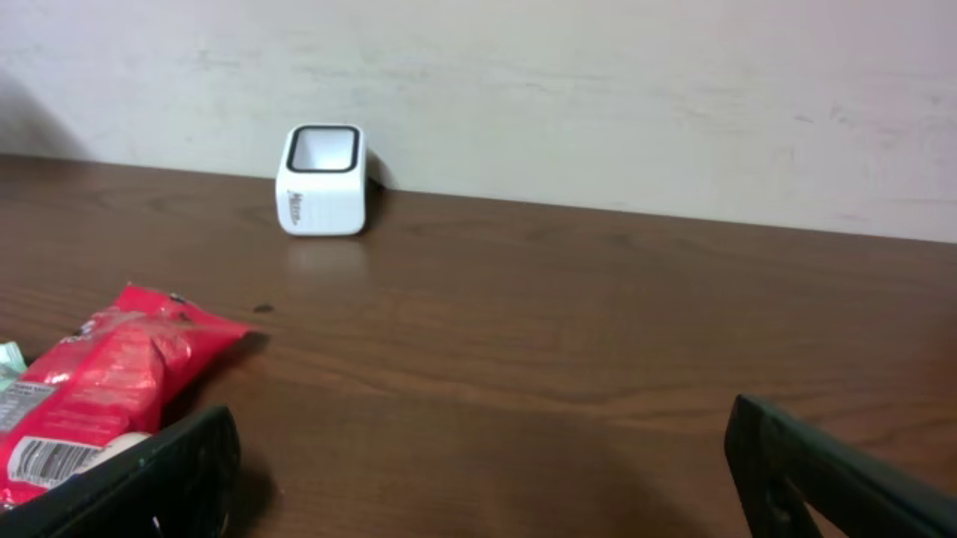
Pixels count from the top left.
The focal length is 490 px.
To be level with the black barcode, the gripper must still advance 100 millimeters.
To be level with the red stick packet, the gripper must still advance 136 millimeters.
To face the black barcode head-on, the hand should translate 208 millimeters left and 111 millimeters down.
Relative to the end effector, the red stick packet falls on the left.
